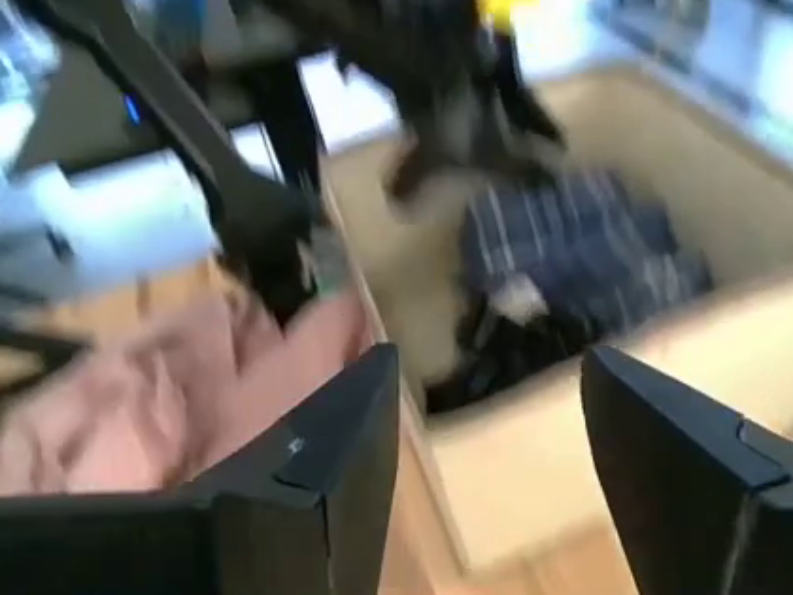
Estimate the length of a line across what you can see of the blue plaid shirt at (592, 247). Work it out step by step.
Actual span ~ 20.6 cm
Endpoints: (468, 207), (709, 286)
Span in the image = sqrt((709 - 468)**2 + (286 - 207)**2) = 254 px
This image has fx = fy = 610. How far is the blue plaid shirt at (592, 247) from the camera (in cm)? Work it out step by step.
Distance = focal length * actual span / span in the image = 610 * 20.6 / 254 = 49.5 cm
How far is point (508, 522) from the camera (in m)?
0.397
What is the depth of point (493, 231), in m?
0.522
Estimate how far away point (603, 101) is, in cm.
56.5
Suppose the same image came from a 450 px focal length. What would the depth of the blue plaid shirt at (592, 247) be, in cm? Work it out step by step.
Distance = focal length * actual span / span in the image = 450 * 20.6 / 254 = 36.5 cm
